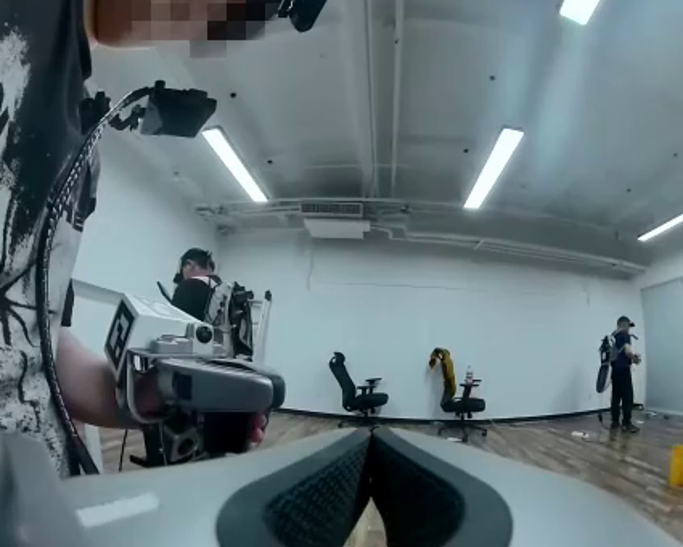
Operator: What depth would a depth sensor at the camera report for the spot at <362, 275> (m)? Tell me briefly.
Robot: Roughly 3.94 metres.
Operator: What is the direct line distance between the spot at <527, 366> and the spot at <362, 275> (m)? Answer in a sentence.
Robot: It comes to 3.15 metres.
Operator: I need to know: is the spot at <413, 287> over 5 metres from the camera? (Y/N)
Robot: N.
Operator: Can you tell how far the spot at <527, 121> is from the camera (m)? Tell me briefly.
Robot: Approximately 2.15 metres.
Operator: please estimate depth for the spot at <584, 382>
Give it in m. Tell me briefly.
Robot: Roughly 2.75 metres from the viewpoint.
